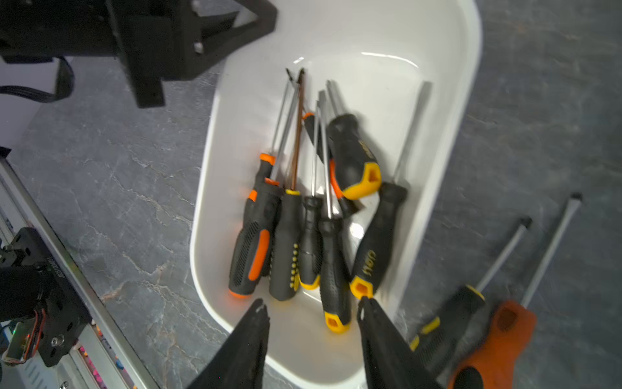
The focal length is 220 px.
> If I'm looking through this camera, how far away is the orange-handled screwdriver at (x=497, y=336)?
It's about 15.8 cm away.
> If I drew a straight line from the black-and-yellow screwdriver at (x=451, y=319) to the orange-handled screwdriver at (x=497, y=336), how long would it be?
Somewhere around 3.0 cm.
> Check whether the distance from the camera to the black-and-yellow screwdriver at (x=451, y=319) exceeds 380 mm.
no
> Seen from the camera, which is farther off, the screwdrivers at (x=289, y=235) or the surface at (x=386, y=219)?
The screwdrivers at (x=289, y=235).
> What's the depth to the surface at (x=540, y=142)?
It's roughly 19.1 cm from the lens.
